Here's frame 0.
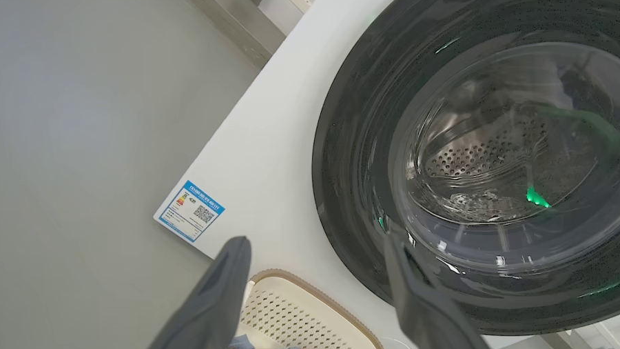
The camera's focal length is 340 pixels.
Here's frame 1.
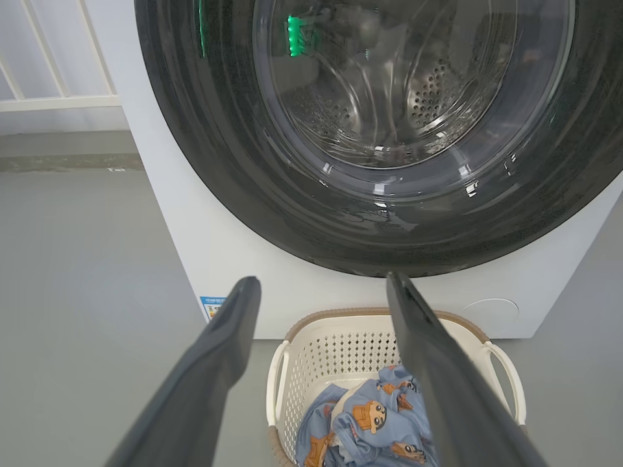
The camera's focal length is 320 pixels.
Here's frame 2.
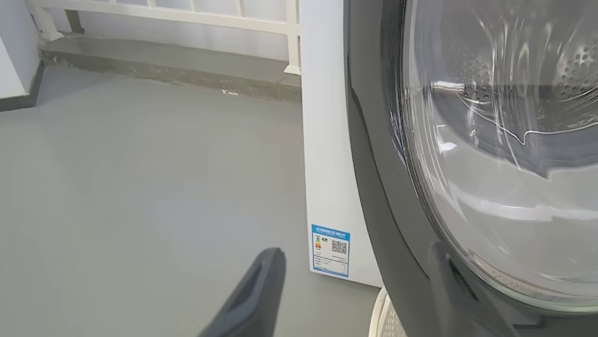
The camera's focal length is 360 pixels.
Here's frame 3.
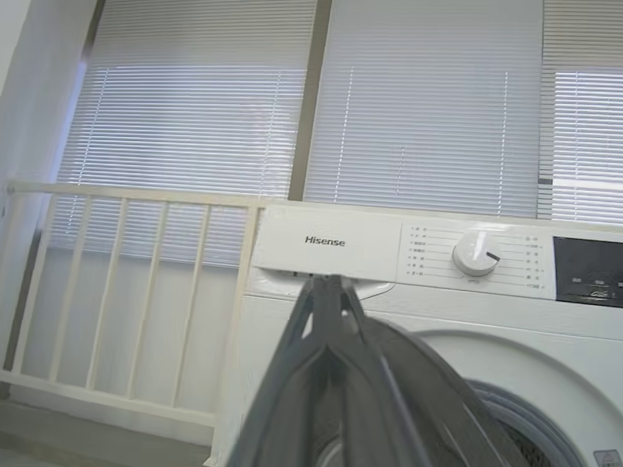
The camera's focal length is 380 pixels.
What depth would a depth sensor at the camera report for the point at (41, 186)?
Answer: Around 1233 mm
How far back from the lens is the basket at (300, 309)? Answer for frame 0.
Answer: Around 507 mm
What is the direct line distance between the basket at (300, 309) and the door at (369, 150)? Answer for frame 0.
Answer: Around 280 mm
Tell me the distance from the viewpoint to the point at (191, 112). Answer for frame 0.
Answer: Around 718 mm
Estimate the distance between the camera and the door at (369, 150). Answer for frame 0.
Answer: Around 363 mm
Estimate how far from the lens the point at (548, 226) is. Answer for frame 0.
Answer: Around 432 mm
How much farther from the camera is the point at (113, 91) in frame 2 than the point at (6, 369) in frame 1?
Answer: 740 mm
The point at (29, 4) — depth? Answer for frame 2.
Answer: Around 1329 mm
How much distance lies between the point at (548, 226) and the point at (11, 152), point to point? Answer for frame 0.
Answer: Around 710 mm
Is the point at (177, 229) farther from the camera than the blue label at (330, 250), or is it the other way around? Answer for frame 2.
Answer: The point at (177, 229)
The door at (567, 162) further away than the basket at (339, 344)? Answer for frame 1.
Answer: No
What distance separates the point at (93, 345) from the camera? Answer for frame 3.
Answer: Around 1322 mm
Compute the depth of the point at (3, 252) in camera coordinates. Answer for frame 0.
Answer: Around 382 mm
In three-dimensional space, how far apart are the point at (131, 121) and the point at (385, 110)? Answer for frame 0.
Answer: Around 470 mm
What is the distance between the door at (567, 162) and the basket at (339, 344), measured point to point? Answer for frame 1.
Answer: Around 369 mm
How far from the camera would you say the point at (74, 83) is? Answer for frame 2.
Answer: Around 1346 mm
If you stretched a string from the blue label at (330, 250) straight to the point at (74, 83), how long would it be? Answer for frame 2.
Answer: Around 1171 mm
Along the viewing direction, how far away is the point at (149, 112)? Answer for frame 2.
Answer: Around 1162 mm
